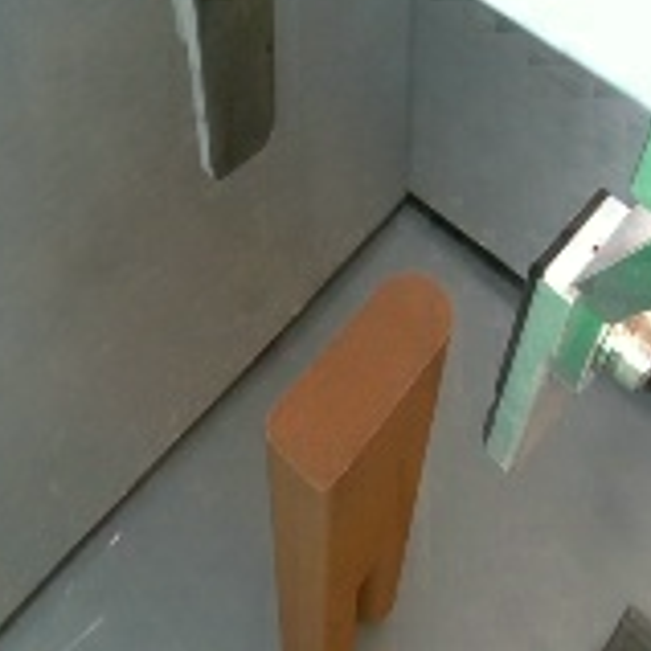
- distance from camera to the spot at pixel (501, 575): 30.5 cm
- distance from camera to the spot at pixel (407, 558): 30.8 cm
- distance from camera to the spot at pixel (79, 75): 30.8 cm
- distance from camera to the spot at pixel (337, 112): 39.3 cm
